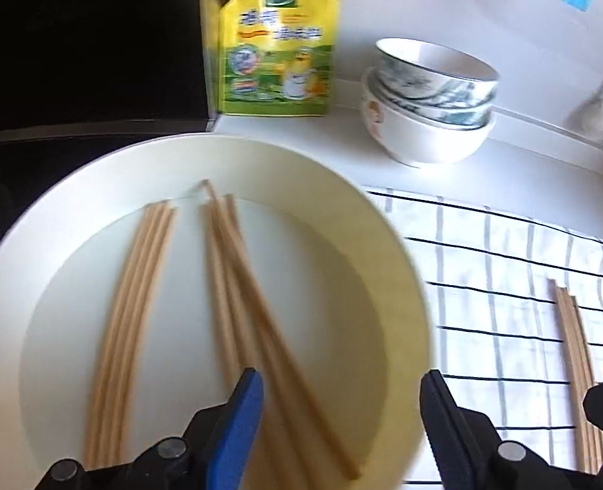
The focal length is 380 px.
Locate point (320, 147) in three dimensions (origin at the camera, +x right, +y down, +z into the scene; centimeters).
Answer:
(1.9, -10.5, 39.7)

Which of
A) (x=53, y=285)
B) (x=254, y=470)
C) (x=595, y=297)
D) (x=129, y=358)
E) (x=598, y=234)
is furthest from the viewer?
(x=598, y=234)

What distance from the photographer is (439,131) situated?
12.05 inches

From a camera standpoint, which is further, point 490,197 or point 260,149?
point 490,197

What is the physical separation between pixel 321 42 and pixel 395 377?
0.34 meters

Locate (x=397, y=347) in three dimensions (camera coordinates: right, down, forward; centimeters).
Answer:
(5.8, 6.2, 21.8)

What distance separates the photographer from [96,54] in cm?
33.1

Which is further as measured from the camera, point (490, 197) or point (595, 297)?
point (490, 197)

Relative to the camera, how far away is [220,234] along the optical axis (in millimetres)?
281

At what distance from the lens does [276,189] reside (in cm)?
28.6

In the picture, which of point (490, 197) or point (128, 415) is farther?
point (490, 197)

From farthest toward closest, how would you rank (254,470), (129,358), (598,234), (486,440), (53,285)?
(598,234)
(53,285)
(129,358)
(254,470)
(486,440)

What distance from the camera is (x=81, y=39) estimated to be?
1.030ft

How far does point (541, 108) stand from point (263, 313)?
431 mm

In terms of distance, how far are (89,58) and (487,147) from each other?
1.587ft

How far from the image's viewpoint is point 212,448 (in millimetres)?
74

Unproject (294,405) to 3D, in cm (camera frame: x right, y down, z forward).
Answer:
(-0.6, 9.4, 21.0)

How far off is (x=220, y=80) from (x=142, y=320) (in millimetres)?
290

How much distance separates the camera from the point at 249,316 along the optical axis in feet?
0.79

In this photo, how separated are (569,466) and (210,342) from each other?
11.23 inches

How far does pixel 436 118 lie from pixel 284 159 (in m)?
0.14

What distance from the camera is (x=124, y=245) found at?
0.27 metres

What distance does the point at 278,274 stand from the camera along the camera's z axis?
0.26 metres
